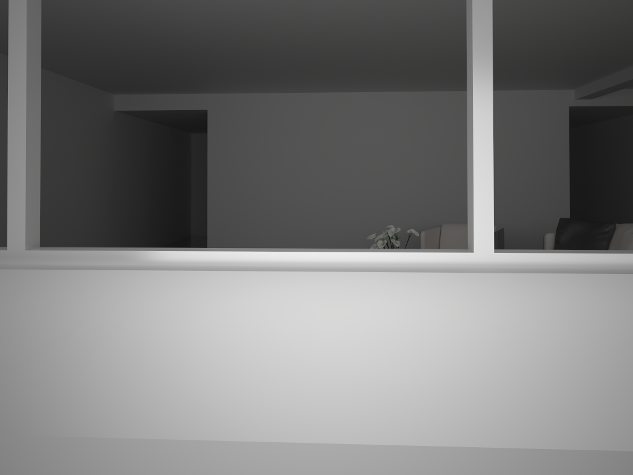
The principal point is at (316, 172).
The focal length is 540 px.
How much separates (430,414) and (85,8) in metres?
3.57

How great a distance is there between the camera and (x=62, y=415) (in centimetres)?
260

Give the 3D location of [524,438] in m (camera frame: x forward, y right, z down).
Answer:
(2.48, 0.95, 1.21)

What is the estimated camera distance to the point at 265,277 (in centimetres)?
256

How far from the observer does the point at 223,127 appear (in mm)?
8014

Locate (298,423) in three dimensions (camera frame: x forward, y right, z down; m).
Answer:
(2.54, -0.09, 1.17)

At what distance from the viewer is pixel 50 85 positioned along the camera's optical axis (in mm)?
6356

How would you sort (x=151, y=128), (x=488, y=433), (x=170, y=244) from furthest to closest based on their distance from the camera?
(x=170, y=244) > (x=151, y=128) > (x=488, y=433)

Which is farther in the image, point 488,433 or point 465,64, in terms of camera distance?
point 465,64

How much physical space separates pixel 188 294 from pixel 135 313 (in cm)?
27

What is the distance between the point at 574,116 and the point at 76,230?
7.78 meters

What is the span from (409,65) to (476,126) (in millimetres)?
4009

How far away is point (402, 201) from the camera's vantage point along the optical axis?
7.85 metres

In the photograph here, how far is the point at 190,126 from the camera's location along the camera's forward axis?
1051 centimetres

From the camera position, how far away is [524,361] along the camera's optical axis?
8.16ft

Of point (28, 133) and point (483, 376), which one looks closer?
point (28, 133)

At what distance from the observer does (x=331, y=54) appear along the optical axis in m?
5.52

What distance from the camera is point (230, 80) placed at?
275 inches

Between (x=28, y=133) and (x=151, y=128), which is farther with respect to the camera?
(x=151, y=128)

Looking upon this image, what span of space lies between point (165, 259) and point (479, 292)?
1.41 meters

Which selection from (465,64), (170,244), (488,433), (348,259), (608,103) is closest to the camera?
(348,259)

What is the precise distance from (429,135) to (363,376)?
570 cm

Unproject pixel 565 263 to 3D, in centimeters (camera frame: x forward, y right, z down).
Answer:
(217, 99, 36)
